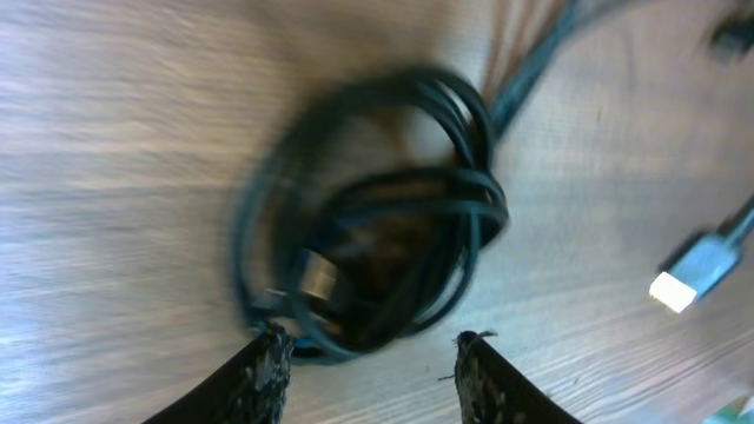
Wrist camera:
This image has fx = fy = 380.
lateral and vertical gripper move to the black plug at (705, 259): 0.112 meters to the right, 0.002 meters up
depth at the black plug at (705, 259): 0.128 meters
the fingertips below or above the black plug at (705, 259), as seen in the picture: below
